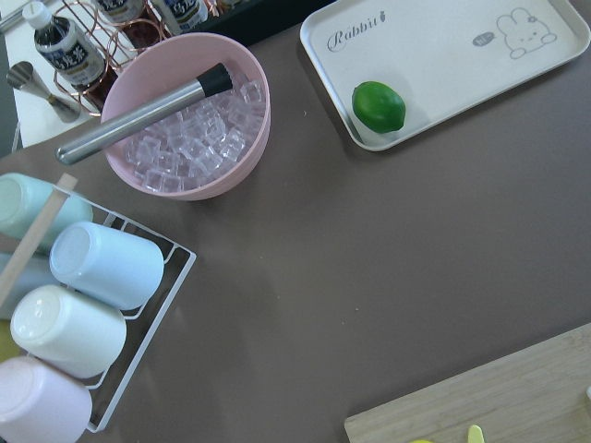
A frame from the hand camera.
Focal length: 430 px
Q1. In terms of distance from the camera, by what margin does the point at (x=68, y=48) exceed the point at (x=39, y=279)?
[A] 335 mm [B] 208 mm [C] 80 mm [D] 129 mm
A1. C

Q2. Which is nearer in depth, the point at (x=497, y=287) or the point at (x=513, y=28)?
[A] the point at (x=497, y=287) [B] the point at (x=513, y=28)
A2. A

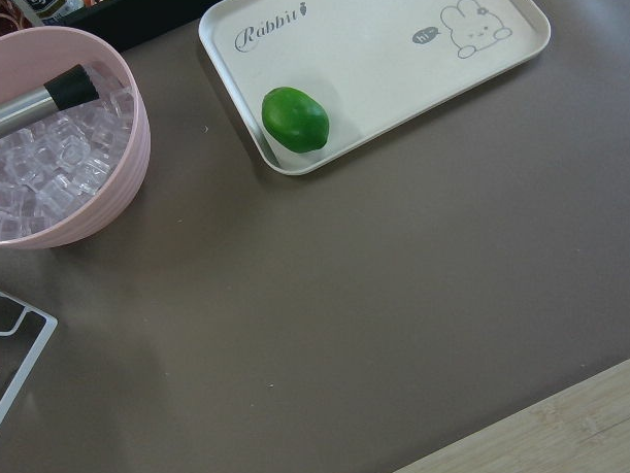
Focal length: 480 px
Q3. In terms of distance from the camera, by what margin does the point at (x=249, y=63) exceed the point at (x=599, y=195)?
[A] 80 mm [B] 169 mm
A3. A

